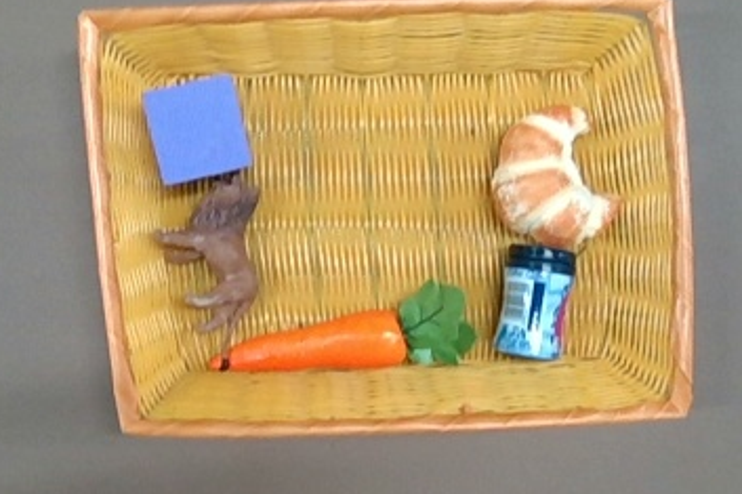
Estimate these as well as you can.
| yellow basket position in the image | (675, 207) |
